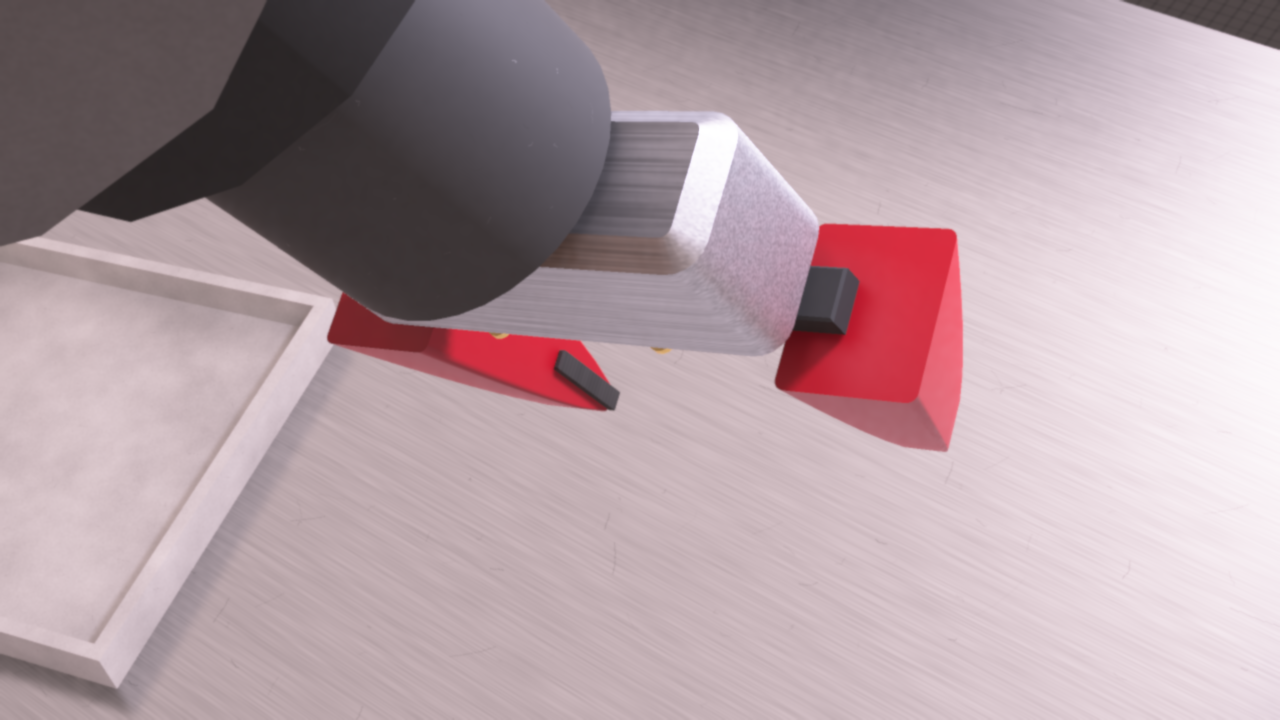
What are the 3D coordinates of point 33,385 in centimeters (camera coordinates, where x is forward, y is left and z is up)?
(79.3, 27.8, -1.2)

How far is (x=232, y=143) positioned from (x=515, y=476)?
540mm

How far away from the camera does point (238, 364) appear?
788 mm

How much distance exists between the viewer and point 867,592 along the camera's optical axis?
0.674 meters

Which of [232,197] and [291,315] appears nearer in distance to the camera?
[232,197]

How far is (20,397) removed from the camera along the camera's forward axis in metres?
0.789

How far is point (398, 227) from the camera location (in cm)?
23.4

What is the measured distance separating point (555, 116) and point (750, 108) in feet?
2.098

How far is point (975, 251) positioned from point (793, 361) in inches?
20.73

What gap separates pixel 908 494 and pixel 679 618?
0.108 m

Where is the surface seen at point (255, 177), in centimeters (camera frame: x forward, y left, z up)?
(22.0, 4.9, 2.3)

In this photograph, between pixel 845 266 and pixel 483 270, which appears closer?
pixel 483 270

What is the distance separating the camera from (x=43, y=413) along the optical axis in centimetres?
78.1

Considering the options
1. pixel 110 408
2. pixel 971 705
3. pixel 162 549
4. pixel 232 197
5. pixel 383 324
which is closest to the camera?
pixel 232 197

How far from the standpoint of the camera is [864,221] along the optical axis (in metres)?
0.809

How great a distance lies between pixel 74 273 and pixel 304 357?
14.5 cm

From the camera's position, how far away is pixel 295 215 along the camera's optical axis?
22.9 cm

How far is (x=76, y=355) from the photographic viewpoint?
80.3 centimetres

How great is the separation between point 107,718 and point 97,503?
107 mm

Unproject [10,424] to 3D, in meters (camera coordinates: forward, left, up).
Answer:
(0.779, 0.283, -0.029)

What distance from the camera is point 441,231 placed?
23.7 centimetres

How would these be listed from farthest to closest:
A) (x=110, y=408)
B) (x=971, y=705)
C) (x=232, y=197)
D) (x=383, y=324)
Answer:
(x=110, y=408), (x=971, y=705), (x=383, y=324), (x=232, y=197)

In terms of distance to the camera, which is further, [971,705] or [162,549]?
[162,549]
